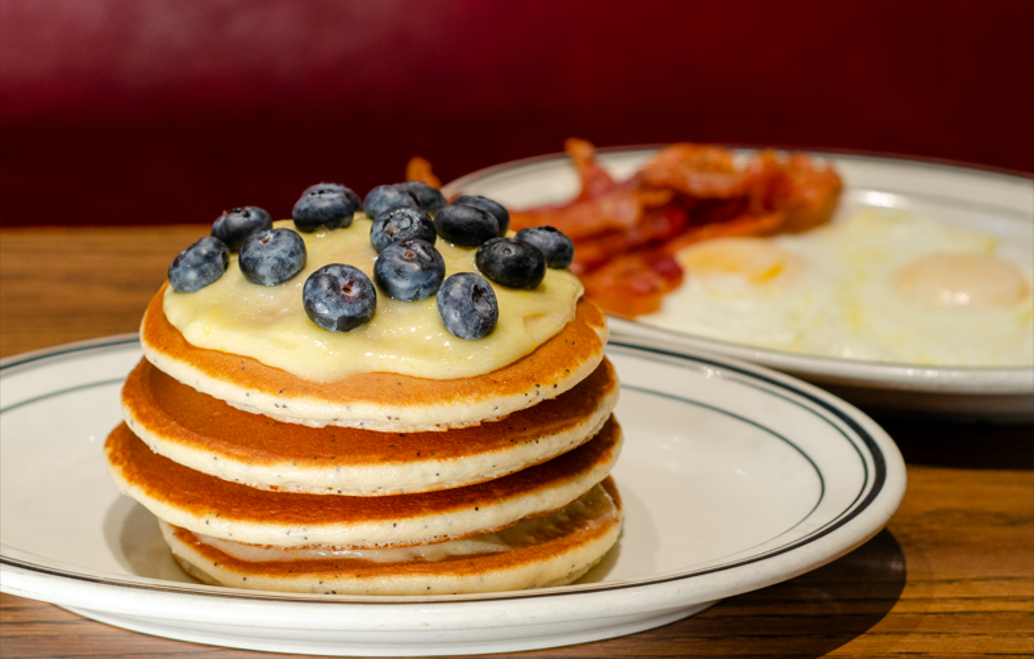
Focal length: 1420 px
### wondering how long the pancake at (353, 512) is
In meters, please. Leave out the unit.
0.114

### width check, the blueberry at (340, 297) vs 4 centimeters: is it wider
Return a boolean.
false

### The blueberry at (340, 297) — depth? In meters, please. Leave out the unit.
0.321

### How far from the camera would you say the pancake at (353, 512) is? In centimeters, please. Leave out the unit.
32.8

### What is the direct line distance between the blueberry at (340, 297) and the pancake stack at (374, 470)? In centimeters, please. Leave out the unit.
4.0

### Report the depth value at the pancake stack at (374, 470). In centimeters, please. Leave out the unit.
32.2

